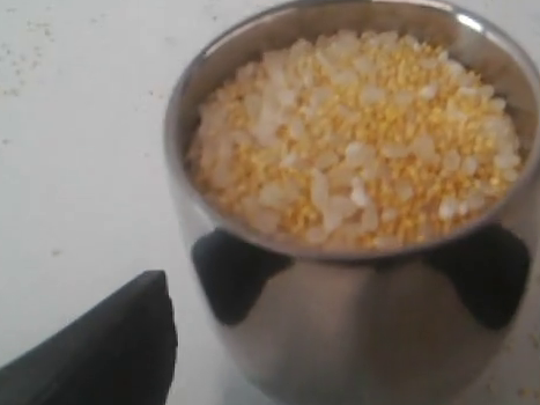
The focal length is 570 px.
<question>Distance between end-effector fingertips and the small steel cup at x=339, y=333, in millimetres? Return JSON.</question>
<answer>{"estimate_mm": 29}</answer>
